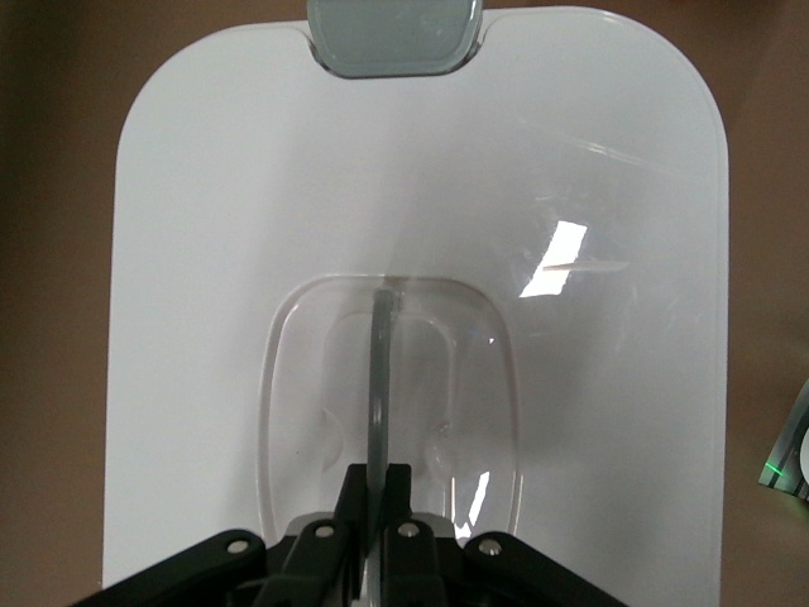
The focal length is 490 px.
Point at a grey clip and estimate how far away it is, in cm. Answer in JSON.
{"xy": [367, 38], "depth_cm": 17.0}
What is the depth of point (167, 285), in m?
0.18
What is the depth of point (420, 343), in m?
0.17
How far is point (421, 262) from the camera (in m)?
0.18
